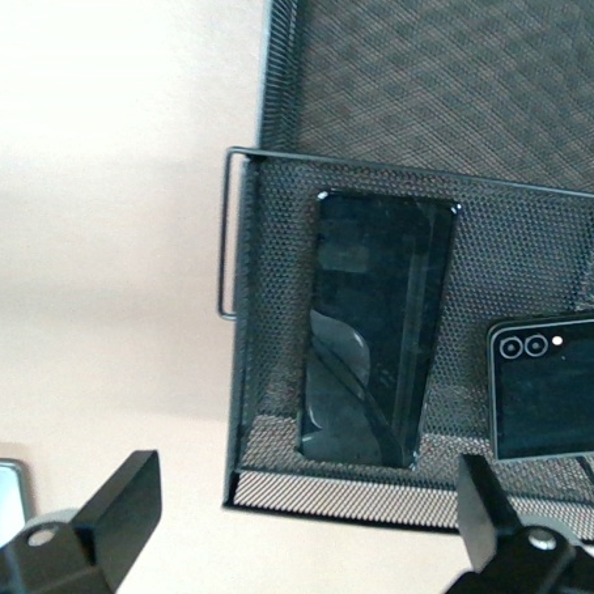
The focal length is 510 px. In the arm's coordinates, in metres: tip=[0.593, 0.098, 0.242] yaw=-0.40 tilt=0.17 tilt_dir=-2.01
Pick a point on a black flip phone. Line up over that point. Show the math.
Black flip phone: at (555, 365)
Going straight down, the gripper lands at: (326, 335)
Error right in the picture ≈ 0.122 m
Error up in the picture ≈ -0.016 m
Picture right, in the arm's axes = (cos(yaw), sin(yaw)) = (cos(-0.40), sin(-0.40)) = (0.921, -0.389)
Picture up, in the arm's axes = (-sin(yaw), cos(yaw)) = (0.389, 0.921)
Move = error right × picture right + error up × picture up = 0.122 × (0.921, -0.389) + (-0.016) × (0.389, 0.921) = (0.106, -0.062) m
New position = tip + move = (0.593, 0.098) + (0.106, -0.062) = (0.699, 0.036) m
Distance to move = √(0.106² + (-0.062)²) = 0.123 m
Already lined up (within 0.02 m)? 0.123 ≥ 0.02, so no
